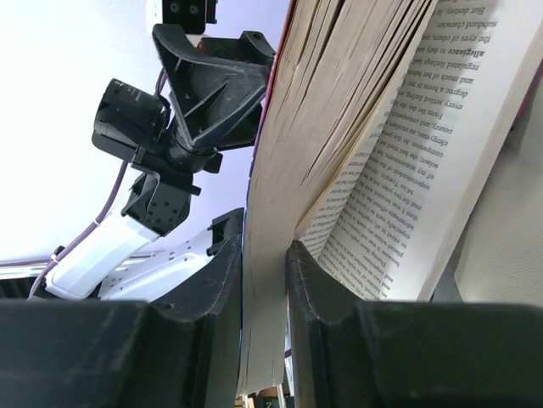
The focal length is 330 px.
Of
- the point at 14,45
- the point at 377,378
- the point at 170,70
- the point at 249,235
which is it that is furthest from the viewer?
the point at 14,45

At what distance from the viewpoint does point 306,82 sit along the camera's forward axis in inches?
4.09

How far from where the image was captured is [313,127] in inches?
4.43

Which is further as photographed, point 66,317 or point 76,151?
point 76,151

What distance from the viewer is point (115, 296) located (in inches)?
17.94

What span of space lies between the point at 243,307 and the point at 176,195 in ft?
0.861

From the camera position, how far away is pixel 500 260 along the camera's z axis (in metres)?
0.160

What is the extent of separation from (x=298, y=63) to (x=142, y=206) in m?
0.315

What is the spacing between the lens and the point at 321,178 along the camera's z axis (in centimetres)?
12.3

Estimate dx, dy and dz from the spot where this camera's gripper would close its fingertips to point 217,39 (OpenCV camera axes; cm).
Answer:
(-4.7, -16.4, 14.6)

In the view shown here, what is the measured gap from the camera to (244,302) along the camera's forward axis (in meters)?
0.120

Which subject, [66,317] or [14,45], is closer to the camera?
[66,317]

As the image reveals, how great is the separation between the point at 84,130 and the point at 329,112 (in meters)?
0.684

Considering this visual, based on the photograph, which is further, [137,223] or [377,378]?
[137,223]

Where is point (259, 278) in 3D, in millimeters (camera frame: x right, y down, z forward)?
(-5, 27, 122)

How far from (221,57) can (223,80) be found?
71 millimetres

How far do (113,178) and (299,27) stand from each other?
0.714 m

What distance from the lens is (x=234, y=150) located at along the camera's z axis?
73.2cm

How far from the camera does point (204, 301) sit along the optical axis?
0.247 feet

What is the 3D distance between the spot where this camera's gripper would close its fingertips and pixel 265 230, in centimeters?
3.2

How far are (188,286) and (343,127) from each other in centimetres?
7.4

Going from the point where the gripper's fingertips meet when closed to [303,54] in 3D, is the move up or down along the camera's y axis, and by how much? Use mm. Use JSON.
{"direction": "up", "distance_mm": 62}

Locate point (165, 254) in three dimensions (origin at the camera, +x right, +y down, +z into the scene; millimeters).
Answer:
(-154, 73, 477)

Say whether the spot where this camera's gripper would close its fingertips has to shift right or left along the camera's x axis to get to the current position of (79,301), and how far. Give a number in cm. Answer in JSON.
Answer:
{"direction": "left", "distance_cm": 1.7}

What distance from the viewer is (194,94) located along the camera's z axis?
0.246 m

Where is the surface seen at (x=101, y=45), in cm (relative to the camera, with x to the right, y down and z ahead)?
(-30.5, -28.1, 58.6)

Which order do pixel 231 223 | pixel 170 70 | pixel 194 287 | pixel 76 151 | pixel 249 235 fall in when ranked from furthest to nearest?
pixel 76 151 > pixel 231 223 > pixel 170 70 > pixel 249 235 > pixel 194 287
